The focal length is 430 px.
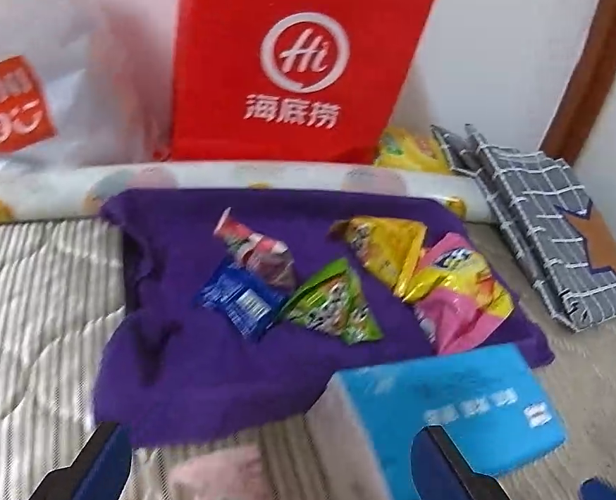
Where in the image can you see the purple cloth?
(190, 377)

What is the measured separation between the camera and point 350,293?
0.989 ft

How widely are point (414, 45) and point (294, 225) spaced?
0.23 meters

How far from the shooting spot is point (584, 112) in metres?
0.67

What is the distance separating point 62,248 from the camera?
32.8 centimetres

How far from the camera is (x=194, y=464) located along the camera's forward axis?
0.20 meters

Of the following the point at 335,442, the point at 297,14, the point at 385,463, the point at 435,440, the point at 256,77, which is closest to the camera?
the point at 435,440

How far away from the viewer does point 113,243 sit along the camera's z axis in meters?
0.35

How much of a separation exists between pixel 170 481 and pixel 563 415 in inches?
13.24

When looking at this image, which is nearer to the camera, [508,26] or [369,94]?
[369,94]

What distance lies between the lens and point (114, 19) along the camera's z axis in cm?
40.4

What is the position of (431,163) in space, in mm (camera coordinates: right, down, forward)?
(164, -117, 555)

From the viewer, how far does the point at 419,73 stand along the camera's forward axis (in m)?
0.59

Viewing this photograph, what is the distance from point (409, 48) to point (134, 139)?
291mm

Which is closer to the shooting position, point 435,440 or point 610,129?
point 435,440

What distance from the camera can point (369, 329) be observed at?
32.7cm

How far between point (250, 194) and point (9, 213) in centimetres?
22.0

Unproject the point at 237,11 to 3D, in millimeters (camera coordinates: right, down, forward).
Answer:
(-58, -217, 345)
